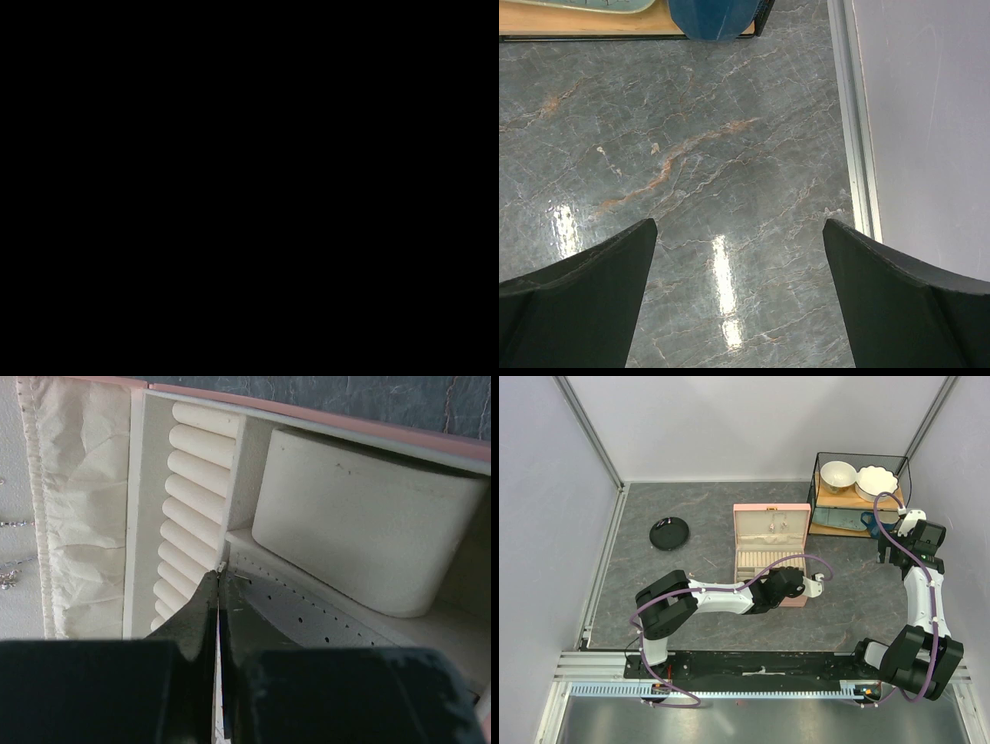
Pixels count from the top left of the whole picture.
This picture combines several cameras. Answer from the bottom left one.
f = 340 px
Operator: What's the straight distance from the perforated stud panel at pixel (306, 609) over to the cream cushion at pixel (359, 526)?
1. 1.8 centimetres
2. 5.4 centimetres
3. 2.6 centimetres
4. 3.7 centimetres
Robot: 4. 3.7 centimetres
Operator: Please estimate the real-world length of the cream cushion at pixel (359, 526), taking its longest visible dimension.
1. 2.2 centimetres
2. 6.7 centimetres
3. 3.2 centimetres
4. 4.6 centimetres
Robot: 2. 6.7 centimetres
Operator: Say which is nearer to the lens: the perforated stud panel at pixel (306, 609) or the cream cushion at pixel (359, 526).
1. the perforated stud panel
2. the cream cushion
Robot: 2. the cream cushion
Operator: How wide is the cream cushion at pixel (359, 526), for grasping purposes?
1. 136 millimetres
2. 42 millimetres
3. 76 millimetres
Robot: 2. 42 millimetres
